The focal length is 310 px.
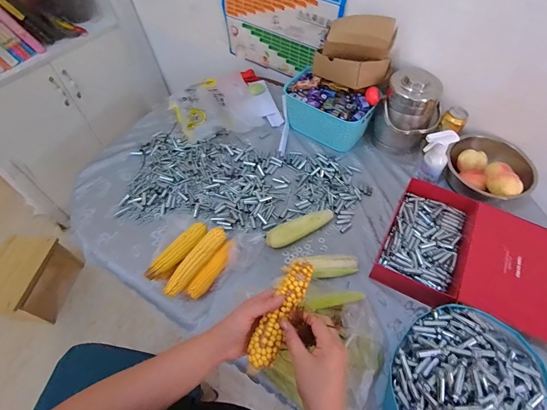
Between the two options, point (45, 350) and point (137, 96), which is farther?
point (137, 96)

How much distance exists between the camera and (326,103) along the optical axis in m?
0.92

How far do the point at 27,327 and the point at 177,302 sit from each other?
1403 mm

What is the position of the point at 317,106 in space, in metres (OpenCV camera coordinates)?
(0.137, -0.302, 0.935)

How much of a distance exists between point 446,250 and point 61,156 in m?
1.71

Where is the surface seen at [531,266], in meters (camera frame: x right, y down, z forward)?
(0.582, 0.139, 0.671)

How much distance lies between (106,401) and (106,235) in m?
0.57

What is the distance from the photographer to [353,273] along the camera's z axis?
75.9 centimetres

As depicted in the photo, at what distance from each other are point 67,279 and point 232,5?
1433 millimetres

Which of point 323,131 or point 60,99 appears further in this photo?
point 60,99

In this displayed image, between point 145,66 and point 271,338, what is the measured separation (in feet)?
5.17

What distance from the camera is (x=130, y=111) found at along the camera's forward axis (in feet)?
5.36

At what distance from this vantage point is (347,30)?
31.87 inches

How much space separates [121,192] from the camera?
0.91m

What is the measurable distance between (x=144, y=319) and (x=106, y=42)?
128.8 cm

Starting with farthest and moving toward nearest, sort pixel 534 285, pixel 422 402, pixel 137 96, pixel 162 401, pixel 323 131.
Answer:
pixel 137 96 → pixel 323 131 → pixel 534 285 → pixel 422 402 → pixel 162 401

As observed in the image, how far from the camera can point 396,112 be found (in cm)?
89.4

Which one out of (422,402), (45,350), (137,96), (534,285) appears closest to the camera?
(422,402)

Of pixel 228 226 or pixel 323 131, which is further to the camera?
pixel 323 131

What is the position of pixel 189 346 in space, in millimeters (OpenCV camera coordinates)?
(-109, 185, 404)

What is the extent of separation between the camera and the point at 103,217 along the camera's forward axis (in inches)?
33.97

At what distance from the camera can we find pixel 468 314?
1.998ft

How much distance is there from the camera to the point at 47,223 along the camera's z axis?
165.8 cm
